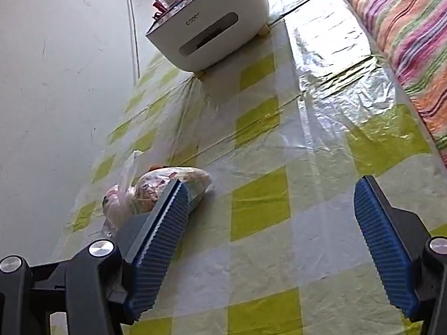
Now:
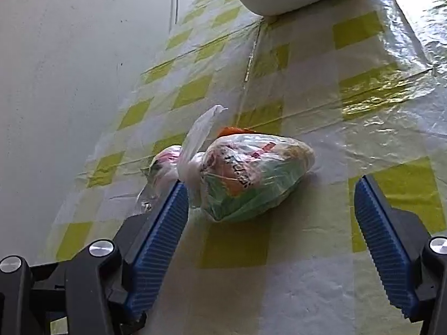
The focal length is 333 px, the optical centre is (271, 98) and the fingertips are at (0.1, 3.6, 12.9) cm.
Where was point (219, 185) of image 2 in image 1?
[141, 206]
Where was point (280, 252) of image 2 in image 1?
[189, 248]
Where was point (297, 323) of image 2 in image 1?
[196, 296]
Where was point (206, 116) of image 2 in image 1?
[130, 160]
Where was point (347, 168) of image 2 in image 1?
[232, 183]
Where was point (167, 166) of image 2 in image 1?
[112, 199]
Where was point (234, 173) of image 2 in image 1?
[149, 196]
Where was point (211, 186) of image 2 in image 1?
[137, 208]
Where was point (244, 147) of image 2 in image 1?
[156, 177]
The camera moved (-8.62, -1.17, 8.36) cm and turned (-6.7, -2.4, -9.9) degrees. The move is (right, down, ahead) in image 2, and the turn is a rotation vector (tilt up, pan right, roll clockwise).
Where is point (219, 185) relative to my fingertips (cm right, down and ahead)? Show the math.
Same point in image 1: (141, 206)
Lens distortion: too large to triangulate
Depth by eye: about 20.5 cm
Right of the camera: about -3.3 cm
Down from the camera: about 5.5 cm
Offset = (right, down, depth) - fingertips = (-3.3, 5.5, 20.5) - (0.1, 3.6, 12.9) = (-3.4, 1.9, 7.6) cm
Would the fingertips close on that exact spot? no
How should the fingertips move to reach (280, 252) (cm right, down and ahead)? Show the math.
Same point in image 1: (189, 248)
Lens distortion: too large to triangulate
Depth by eye: about 19.8 cm
Right of the camera: about 0.6 cm
Down from the camera: about 9.9 cm
Offset = (right, down, depth) - fingertips = (0.6, 9.9, 19.8) - (0.1, 3.6, 12.9) = (0.5, 6.3, 6.9) cm
Would the fingertips close on that exact spot? no
